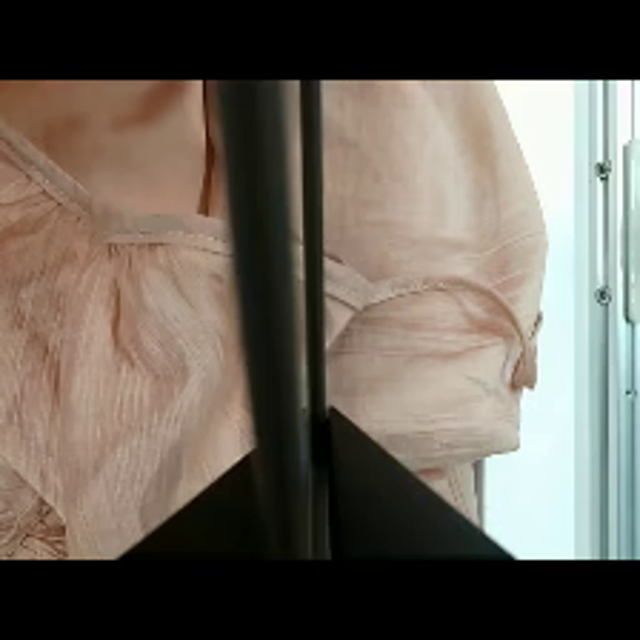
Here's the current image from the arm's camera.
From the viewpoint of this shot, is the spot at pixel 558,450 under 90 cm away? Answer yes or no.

yes

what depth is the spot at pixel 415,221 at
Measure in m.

It's roughly 0.291 m from the lens.

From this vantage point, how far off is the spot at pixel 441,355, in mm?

263 mm from the camera.

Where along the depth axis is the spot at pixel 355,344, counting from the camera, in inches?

10.1 in, roughly.

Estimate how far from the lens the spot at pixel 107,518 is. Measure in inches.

It's roughly 7.4 in from the lens.

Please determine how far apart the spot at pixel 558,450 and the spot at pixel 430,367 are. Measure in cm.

14.8 cm

